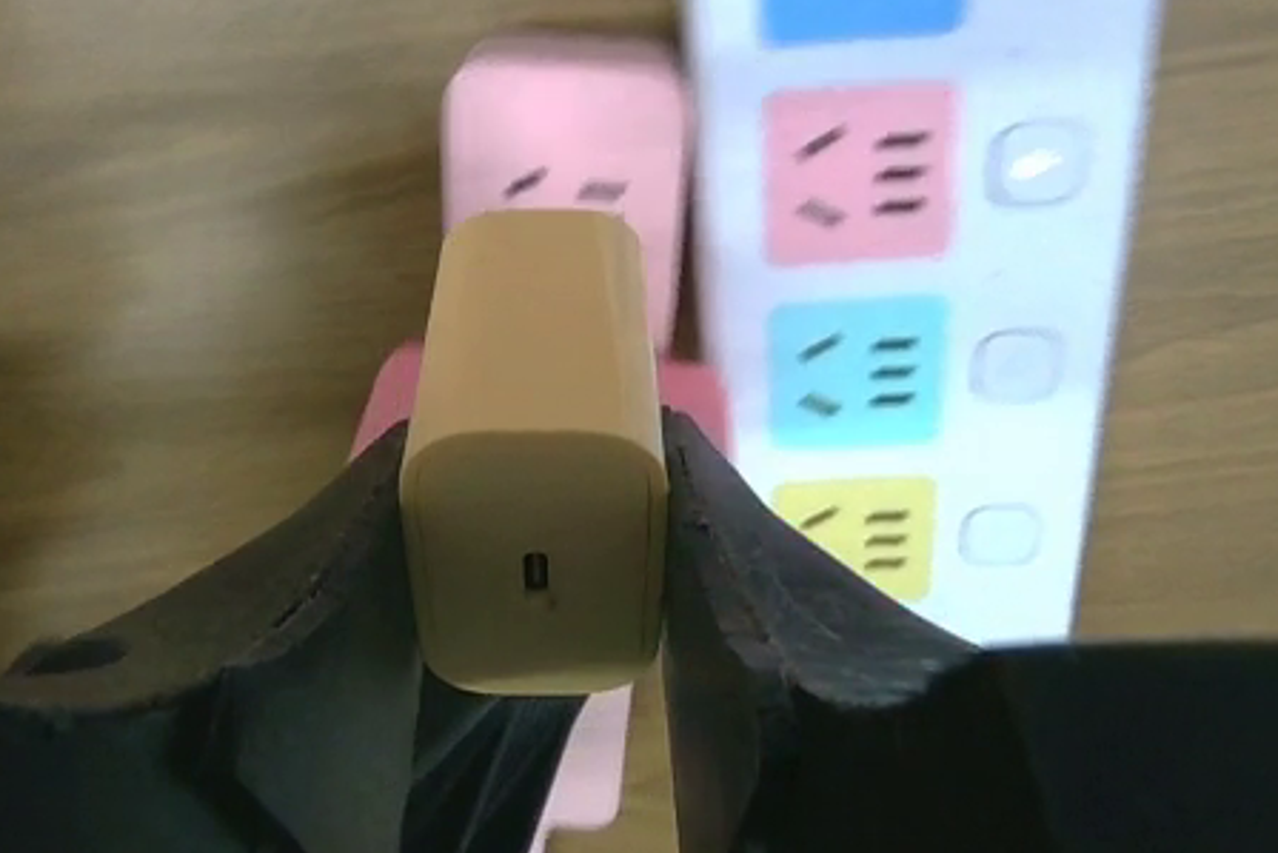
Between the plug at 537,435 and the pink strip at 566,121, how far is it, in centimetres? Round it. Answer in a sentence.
The 3D distance between the pink strip at 566,121 and the plug at 537,435 comes to 10 centimetres.
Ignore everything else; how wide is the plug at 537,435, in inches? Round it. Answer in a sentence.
The physical width of the plug at 537,435 comes out to 1 inch.
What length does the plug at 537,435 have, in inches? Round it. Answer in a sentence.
The span of the plug at 537,435 along its longest direction is 2 inches.
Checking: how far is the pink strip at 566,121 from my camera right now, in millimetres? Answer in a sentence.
From the lens, the pink strip at 566,121 is about 201 millimetres away.
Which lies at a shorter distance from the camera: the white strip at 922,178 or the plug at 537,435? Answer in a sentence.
The nearer to the camera, of the white strip at 922,178 and the plug at 537,435, is the plug.
